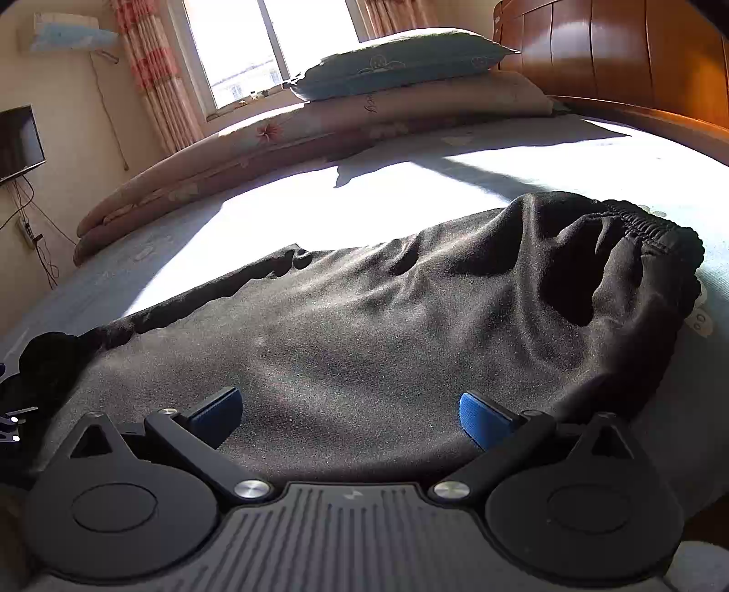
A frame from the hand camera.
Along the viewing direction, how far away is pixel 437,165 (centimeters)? 51.9 centimeters
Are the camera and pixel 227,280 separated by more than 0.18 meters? Yep
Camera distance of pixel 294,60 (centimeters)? 210.3 centimeters
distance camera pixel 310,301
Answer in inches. 10.2 inches
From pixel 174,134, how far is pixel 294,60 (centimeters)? 110.9 centimeters
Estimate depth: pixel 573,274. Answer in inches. 6.5 inches
